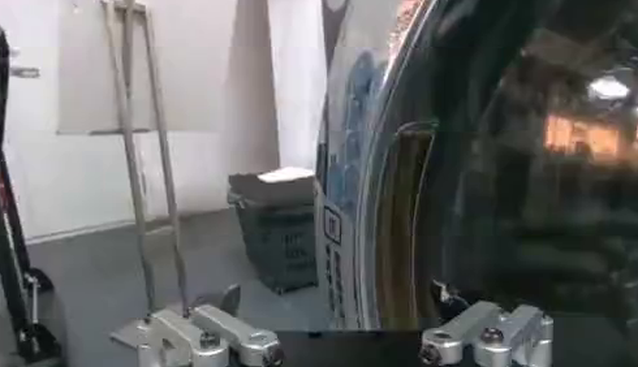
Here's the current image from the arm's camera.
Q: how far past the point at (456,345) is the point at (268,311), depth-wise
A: Roughly 1.49 meters
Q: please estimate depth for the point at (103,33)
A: Roughly 1.21 meters
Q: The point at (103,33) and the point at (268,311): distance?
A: Roughly 1.08 meters
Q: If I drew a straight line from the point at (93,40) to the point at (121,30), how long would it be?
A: Roughly 0.09 meters
